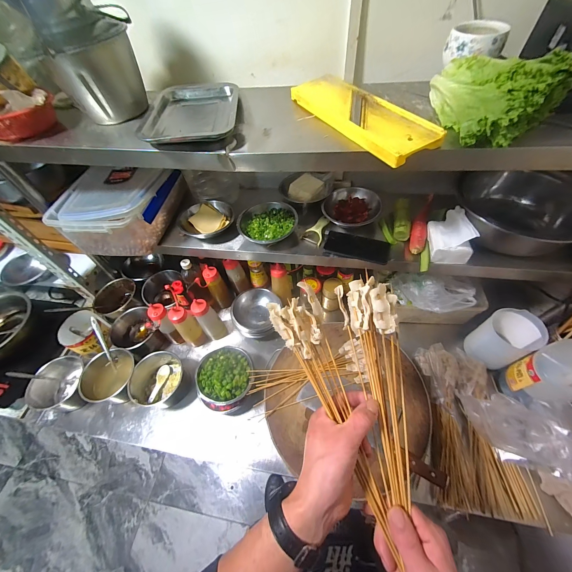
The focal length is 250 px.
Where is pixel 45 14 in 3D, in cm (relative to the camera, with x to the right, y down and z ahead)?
(-42.5, -47.9, 44.3)

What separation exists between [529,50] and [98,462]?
7.359 feet

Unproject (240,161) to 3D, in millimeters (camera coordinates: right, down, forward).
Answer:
(-90, -250, 502)

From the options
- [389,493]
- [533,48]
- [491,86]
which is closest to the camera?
[389,493]

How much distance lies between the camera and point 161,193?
720 mm

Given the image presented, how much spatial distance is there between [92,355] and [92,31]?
81.3 cm

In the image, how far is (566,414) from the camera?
58.9 cm

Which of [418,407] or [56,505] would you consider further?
[56,505]

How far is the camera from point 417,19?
1.811 feet

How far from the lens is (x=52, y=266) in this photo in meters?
0.79

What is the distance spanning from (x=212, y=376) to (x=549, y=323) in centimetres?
96.3

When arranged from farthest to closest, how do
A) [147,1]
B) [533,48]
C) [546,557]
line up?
1. [546,557]
2. [147,1]
3. [533,48]

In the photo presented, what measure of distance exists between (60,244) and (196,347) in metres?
0.66

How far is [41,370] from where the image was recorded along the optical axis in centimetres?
76.5

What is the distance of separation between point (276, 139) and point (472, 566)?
1304 millimetres

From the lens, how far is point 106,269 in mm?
929

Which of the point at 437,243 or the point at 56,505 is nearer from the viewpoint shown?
the point at 437,243

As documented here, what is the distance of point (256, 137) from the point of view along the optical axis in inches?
20.47

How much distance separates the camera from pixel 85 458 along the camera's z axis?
1.40m

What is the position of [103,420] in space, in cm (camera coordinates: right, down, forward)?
(-54.8, 40.4, 75.4)

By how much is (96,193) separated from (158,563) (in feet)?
5.42

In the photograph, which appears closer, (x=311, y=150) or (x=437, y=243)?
(x=311, y=150)

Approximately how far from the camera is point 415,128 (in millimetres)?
421
